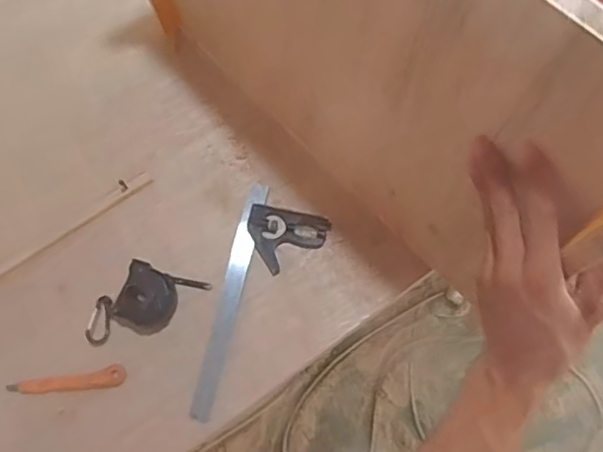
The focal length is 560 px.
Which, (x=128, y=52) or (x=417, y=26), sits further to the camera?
(x=128, y=52)

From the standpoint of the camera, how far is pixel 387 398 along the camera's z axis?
140.3cm

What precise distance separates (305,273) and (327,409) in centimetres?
80.8

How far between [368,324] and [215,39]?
92.7cm

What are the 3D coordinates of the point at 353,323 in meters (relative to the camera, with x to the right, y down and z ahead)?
(0.065, 0.122, 0.693)

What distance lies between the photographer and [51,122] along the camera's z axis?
0.80 m

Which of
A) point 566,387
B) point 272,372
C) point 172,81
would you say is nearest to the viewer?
point 272,372

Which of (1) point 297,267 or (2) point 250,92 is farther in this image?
(2) point 250,92

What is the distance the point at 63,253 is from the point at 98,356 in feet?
0.48

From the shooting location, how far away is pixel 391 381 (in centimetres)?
142.2

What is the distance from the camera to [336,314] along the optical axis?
0.70 m

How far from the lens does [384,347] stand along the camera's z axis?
145.7 cm

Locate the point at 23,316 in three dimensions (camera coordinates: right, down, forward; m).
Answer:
(-0.352, 0.115, 0.698)

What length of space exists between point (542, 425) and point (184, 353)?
3.547 feet

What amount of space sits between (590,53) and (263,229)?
481 millimetres

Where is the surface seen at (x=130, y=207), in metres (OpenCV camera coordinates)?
(-0.232, -0.025, 0.750)

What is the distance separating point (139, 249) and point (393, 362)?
904 mm

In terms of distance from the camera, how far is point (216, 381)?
0.68 meters

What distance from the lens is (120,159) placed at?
774mm

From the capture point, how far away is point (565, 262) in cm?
39.1

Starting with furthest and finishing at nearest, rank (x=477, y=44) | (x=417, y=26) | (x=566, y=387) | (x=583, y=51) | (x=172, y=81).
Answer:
(x=566, y=387), (x=172, y=81), (x=417, y=26), (x=477, y=44), (x=583, y=51)

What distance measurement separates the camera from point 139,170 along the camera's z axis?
767 mm

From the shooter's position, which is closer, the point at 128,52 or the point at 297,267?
the point at 297,267
